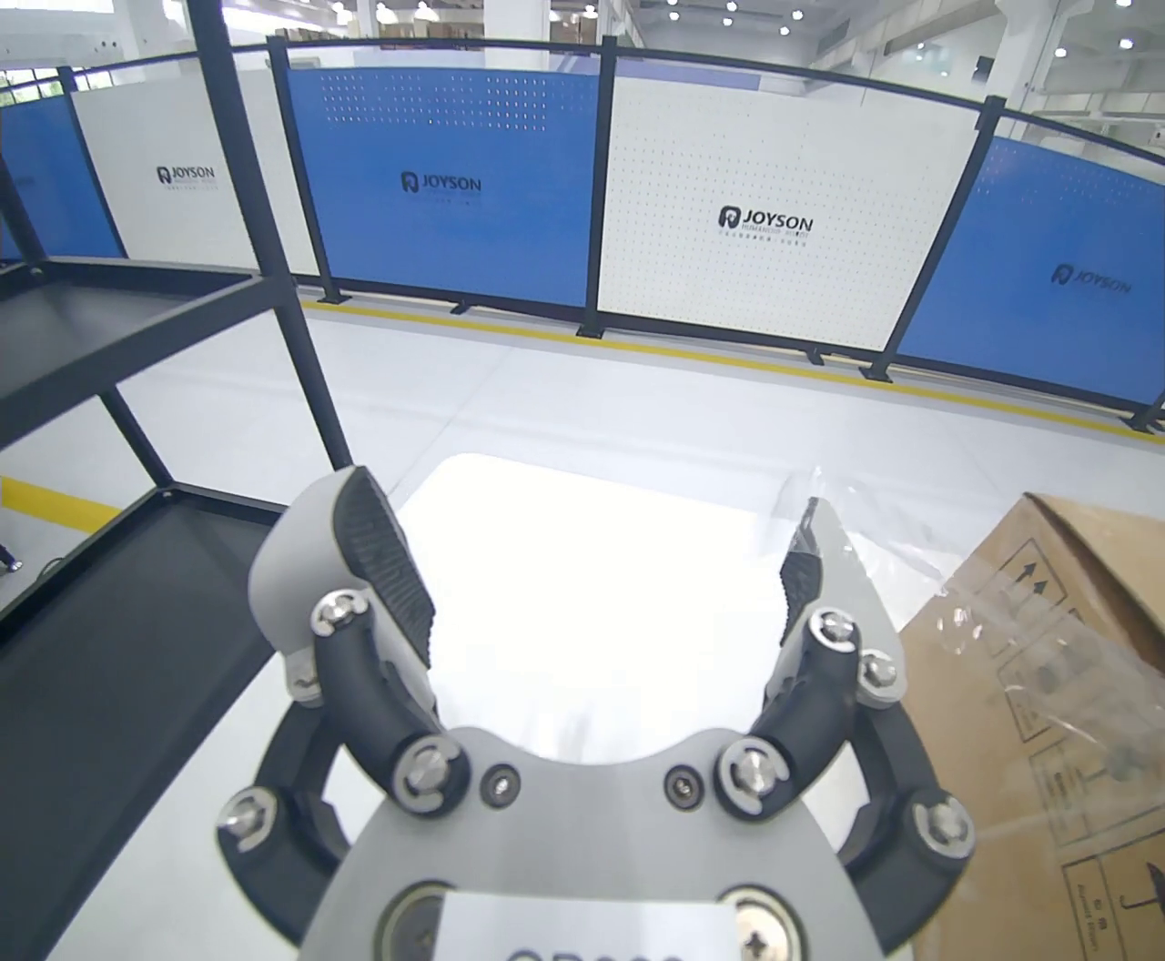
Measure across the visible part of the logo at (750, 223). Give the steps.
Real size ~ 41.3 cm
Endpoints: (718, 219), (809, 232)
Apparent size = sqrt((809 - 718)**2 + (232 - 219)**2) = 92 px
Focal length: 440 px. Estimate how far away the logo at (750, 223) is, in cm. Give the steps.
Depth = focal length * real size / apparent size = 440 * 41.3 / 92 = 197.5 cm
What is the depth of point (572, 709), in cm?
26.2
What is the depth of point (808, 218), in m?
1.853
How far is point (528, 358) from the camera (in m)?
2.022
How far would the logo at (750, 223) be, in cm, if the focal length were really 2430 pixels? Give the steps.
Depth = focal length * real size / apparent size = 2430 * 41.3 / 92 = 1090.9 cm
